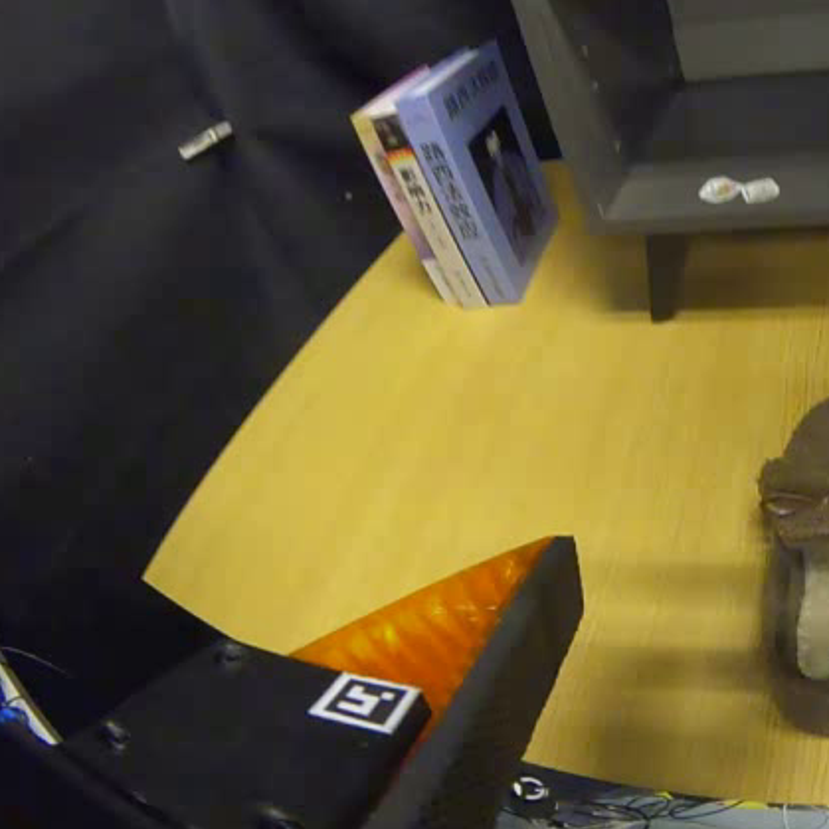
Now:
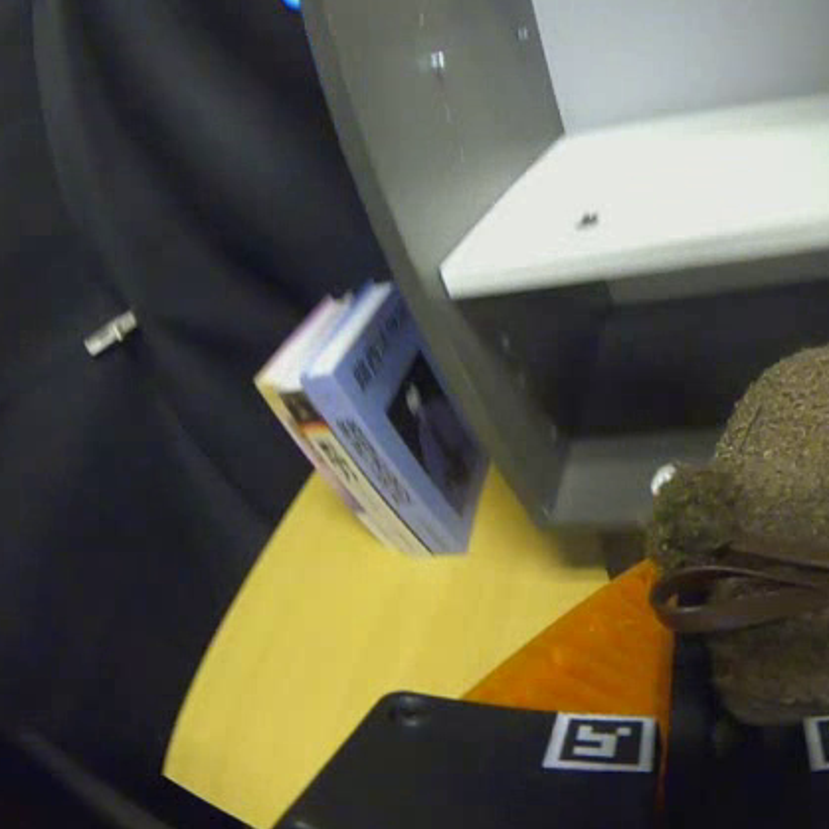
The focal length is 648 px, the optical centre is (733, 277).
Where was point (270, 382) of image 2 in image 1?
[365, 115]
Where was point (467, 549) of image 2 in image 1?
[522, 299]
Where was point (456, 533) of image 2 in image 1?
[514, 280]
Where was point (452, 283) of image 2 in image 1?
out of view
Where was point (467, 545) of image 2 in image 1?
[522, 295]
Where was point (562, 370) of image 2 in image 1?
[632, 103]
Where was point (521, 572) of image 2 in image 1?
[567, 317]
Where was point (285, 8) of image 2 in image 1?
out of view
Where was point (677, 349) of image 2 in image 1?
[736, 115]
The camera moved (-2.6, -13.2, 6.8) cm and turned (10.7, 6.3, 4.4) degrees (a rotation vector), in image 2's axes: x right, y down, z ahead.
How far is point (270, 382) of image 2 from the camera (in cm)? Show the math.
Match in image 1: (365, 115)
Lens distortion: too large to triangulate
Estimated depth: about 39.6 cm
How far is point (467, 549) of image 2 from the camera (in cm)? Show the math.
Match in image 1: (522, 299)
Lens distortion: too large to triangulate
Estimated depth: about 52.3 cm
